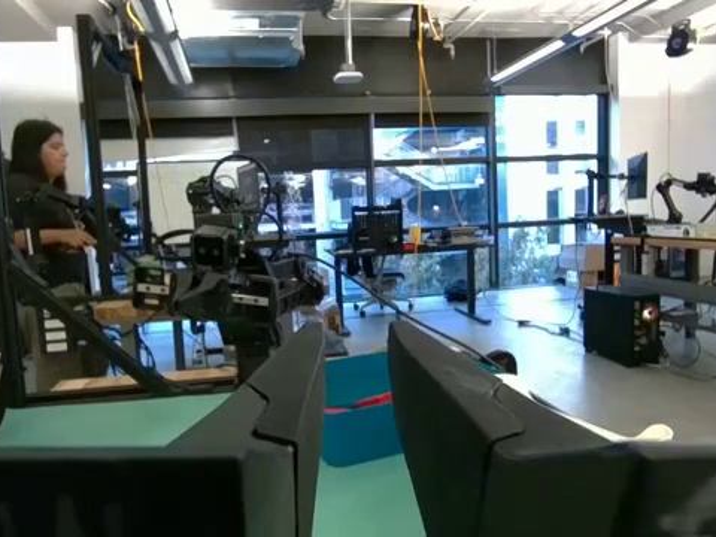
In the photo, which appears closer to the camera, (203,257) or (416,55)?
(203,257)

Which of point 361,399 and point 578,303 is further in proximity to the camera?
point 578,303

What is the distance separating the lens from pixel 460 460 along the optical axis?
71 millimetres

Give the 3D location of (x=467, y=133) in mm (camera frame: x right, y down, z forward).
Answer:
(1043, -1300, 4792)

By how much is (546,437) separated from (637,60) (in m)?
5.54

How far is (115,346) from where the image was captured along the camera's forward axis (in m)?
0.70

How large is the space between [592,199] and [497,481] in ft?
17.45

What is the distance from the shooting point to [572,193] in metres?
5.09

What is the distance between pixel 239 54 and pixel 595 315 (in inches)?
130.02

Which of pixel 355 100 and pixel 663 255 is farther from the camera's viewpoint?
pixel 355 100

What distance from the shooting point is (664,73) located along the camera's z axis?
4.53 m

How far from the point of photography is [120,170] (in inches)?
138.43

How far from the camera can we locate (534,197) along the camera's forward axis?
16.421ft

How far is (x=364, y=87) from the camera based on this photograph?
444.6cm

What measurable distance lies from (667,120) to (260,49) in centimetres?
360.3

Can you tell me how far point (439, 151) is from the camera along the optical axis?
15.555 ft

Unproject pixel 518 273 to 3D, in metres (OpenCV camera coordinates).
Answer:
(1.600, 0.051, 5.058)
